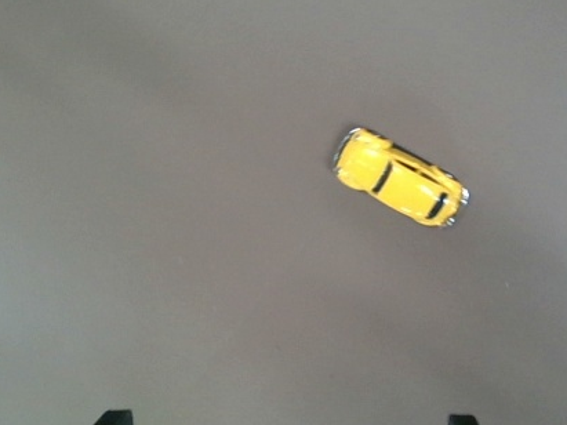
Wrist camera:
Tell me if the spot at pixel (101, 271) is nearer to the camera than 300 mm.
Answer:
no
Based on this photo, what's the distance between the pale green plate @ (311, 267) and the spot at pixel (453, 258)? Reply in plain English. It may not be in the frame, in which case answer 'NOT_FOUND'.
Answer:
NOT_FOUND
